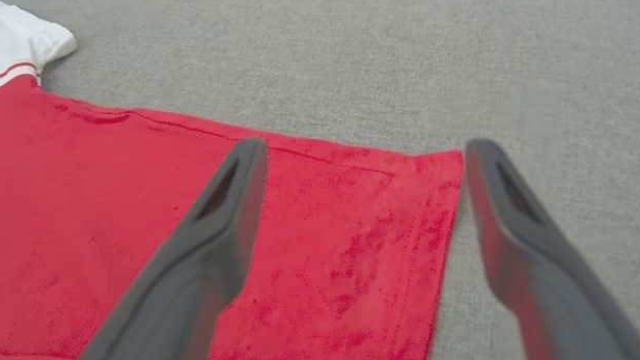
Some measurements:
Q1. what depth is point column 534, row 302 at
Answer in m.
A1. 0.075 metres or so.

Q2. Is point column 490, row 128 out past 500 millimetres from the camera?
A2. No.

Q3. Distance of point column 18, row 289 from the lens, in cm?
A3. Looks like 26.0 centimetres.

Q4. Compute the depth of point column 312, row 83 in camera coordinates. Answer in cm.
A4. Point column 312, row 83 sits about 32.3 centimetres away.

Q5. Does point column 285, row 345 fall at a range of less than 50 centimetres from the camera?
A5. Yes.

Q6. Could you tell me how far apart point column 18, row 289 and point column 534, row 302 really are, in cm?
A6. That's roughly 25.8 centimetres.

